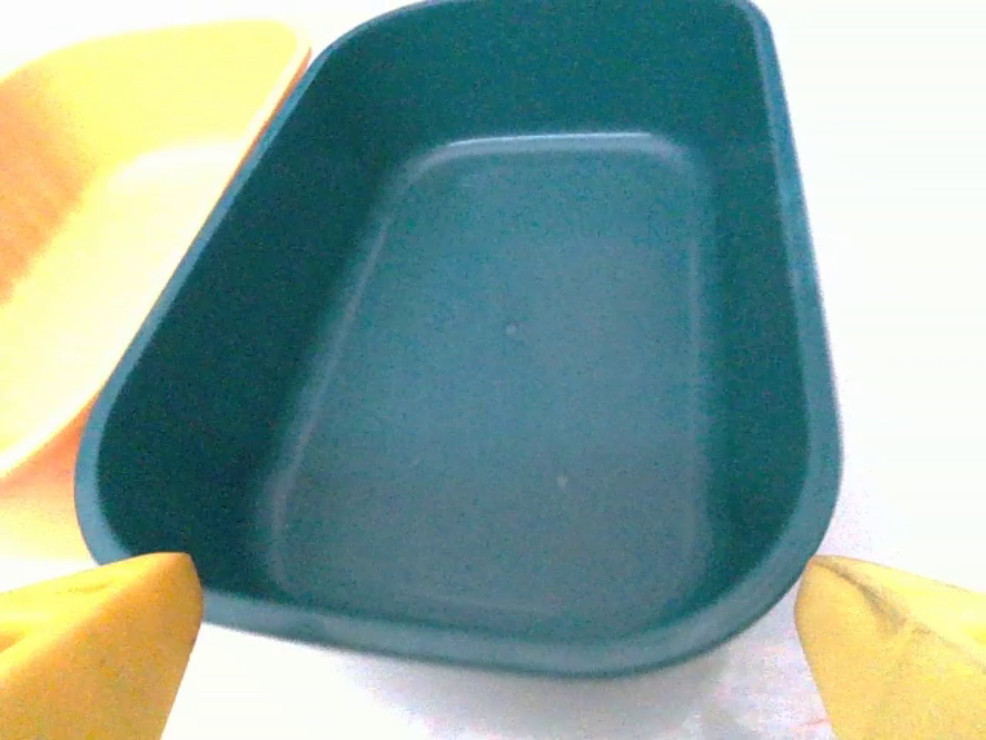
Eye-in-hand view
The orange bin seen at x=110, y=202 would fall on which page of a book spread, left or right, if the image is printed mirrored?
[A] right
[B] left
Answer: A
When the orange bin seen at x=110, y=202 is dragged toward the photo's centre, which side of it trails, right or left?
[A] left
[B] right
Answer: A
